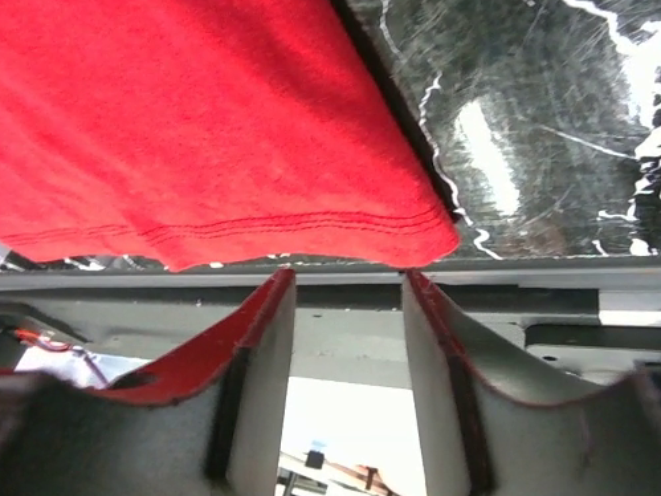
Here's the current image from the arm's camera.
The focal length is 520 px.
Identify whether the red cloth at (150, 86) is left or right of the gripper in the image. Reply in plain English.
From the hand's current position, the red cloth at (150, 86) is to the left.
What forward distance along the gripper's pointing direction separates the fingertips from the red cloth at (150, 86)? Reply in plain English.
The red cloth at (150, 86) lies ahead of the gripper tips, along the gripper axis, by 3.8 centimeters.
